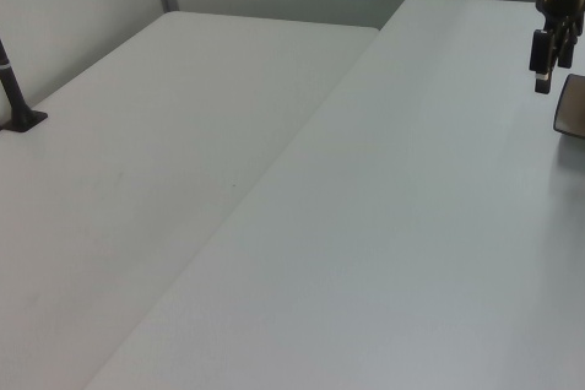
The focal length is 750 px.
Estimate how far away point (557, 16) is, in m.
1.055
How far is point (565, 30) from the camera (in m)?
1.080
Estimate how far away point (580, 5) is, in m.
1.049
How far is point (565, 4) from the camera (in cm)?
104.2
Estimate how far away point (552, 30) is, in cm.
106.5
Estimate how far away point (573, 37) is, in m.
1.130
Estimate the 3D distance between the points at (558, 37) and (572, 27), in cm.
4.1
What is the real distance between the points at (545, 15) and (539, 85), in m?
0.103
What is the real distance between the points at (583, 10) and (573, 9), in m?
0.019
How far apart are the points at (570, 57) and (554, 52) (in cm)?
9.5
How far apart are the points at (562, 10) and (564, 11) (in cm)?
0.4
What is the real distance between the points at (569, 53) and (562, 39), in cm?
9.0
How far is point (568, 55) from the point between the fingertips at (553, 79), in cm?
4.9
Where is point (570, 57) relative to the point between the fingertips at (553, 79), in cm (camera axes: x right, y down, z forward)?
3.0, -3.6, 1.3
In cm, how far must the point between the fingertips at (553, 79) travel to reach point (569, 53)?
5.1
